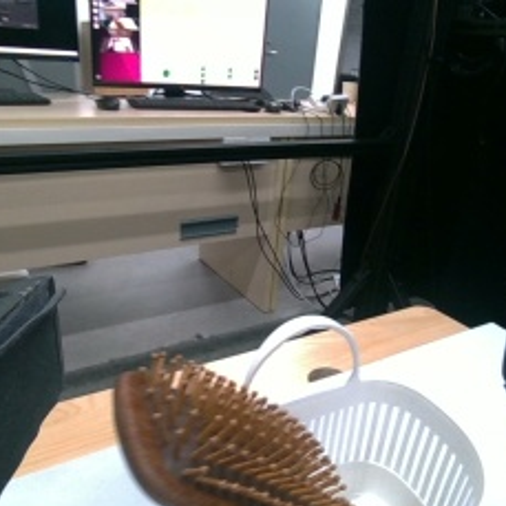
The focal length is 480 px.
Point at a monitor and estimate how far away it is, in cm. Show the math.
Position in the image: (175, 47)
Edge pixels: (91, 47), (264, 47)
Apparent span = 264 - 91 = 173 px
Actual span ≈ 61.5 cm
Depth = focal length × actual span / apparent span = 480 × 61.5 / 173 = 170.6 cm
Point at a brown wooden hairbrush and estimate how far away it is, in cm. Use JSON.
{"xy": [228, 460], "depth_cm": 19.1}
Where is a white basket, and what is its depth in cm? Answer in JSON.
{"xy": [401, 449], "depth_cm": 32.8}
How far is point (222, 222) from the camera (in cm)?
162.0
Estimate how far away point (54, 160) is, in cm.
96.9
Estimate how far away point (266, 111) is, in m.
1.64
